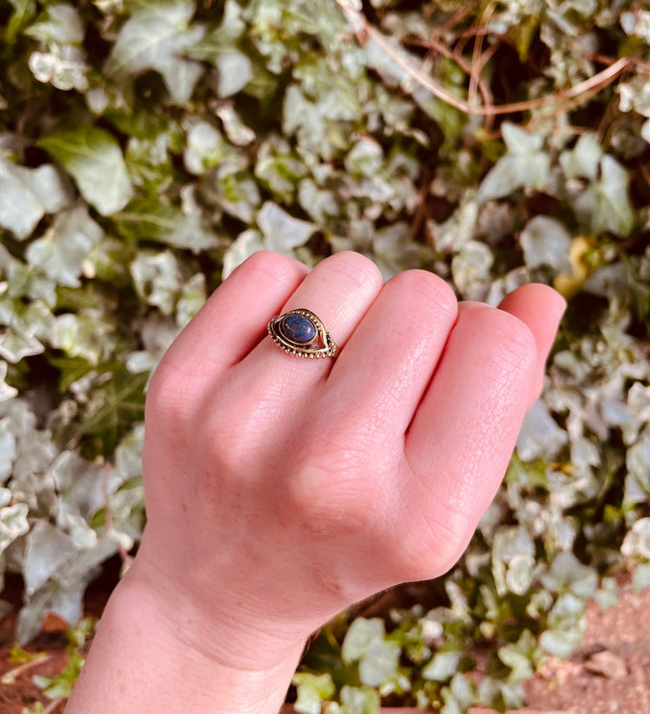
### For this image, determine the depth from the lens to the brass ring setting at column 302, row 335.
0.205 metres

